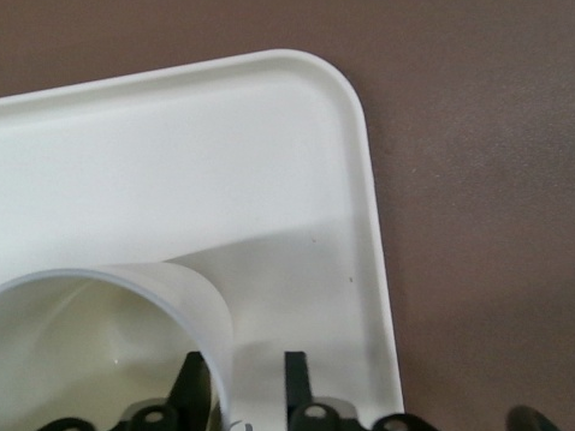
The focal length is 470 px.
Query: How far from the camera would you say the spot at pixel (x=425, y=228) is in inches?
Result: About 7.4 inches
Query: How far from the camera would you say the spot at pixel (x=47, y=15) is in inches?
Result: About 7.9 inches
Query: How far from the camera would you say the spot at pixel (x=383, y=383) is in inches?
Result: About 7.3 inches
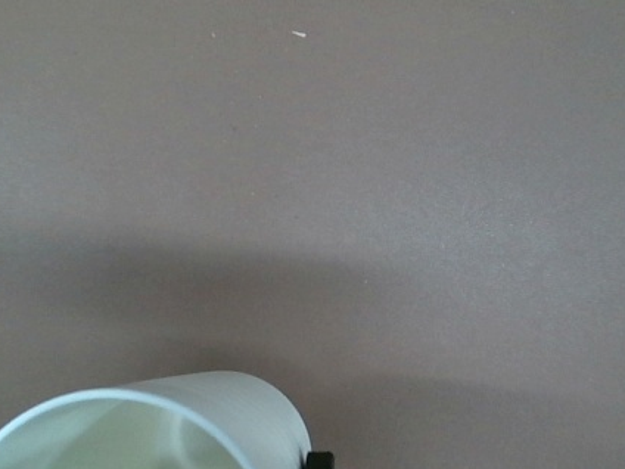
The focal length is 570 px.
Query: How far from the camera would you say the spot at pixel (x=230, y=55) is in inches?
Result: About 10.5 inches
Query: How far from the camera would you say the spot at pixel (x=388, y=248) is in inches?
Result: About 10.1 inches
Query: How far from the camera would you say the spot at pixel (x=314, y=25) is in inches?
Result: About 10.4 inches
